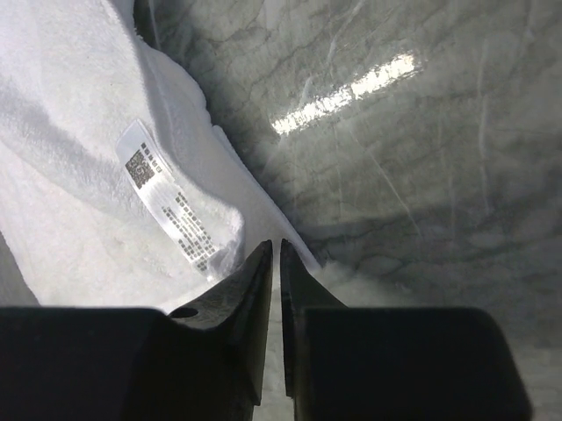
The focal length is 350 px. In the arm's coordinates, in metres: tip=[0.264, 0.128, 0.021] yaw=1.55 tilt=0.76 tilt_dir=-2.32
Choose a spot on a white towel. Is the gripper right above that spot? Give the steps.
White towel: at (81, 76)
Going straight down, the gripper lands at: (275, 251)
Error right in the picture ≈ -0.123 m
Error up in the picture ≈ 0.069 m
Picture right, in the arm's axes = (cos(yaw), sin(yaw)) = (cos(1.55), sin(1.55)) = (0.021, 1.000)
Picture up, in the arm's axes = (-sin(yaw), cos(yaw)) = (-1.000, 0.021)
Move = error right · picture right + error up · picture up = -0.123 · (0.021, 1.000) + 0.069 · (-1.000, 0.021) = (-0.072, -0.122) m
New position = tip + move = (0.264, 0.128) + (-0.072, -0.122) = (0.192, 0.006) m
Length of the move = √((-0.072)² + (-0.122)²) = 0.142 m
Lined up (within 0.02 m)? 0.142 ≥ 0.02, so no
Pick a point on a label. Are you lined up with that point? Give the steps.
Label: at (151, 177)
Going straight down, the gripper lands at: (275, 251)
Error right in the picture ≈ -0.075 m
Error up in the picture ≈ 0.021 m
Picture right, in the arm's axes = (cos(yaw), sin(yaw)) = (cos(1.55), sin(1.55)) = (0.021, 1.000)
Picture up, in the arm's axes = (-sin(yaw), cos(yaw)) = (-1.000, 0.021)
Move = error right · picture right + error up · picture up = -0.075 · (0.021, 1.000) + 0.021 · (-1.000, 0.021) = (-0.023, -0.075) m
New position = tip + move = (0.264, 0.128) + (-0.023, -0.075) = (0.241, 0.053) m
Length of the move = √((-0.023)² + (-0.075)²) = 0.078 m
Lined up (within 0.02 m)? 0.078 ≥ 0.02, so no
